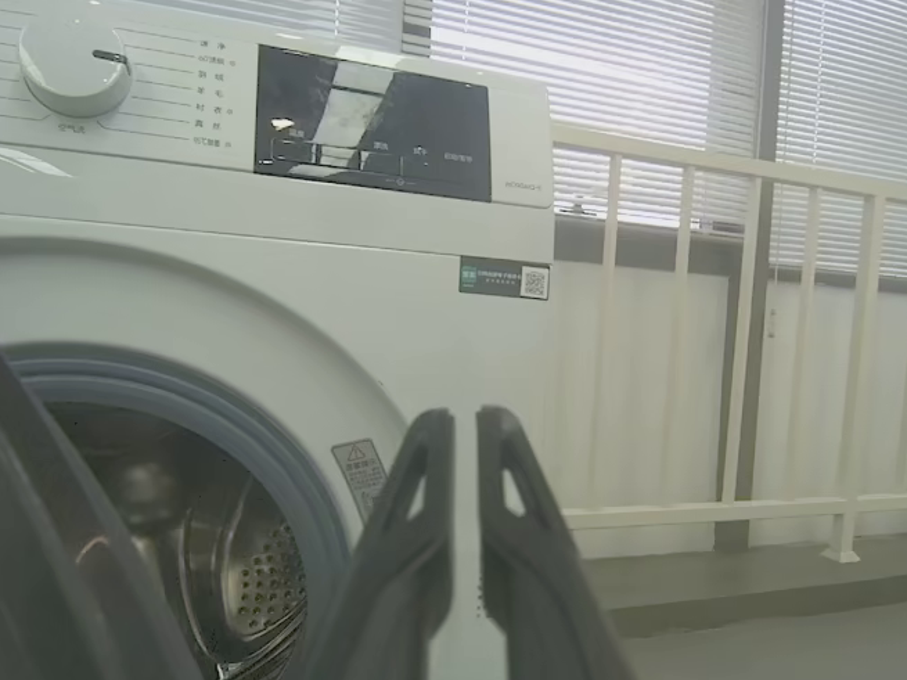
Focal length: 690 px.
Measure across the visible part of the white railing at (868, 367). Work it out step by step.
Physical size ~ 87.2 cm
Edges: (846, 559), (890, 182)
Apparent size = sqrt((890 - 846)**2 + (559 - 182)**2) = 380 px
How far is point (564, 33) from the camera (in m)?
1.365
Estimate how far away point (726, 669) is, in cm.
122.2
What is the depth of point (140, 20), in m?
0.381
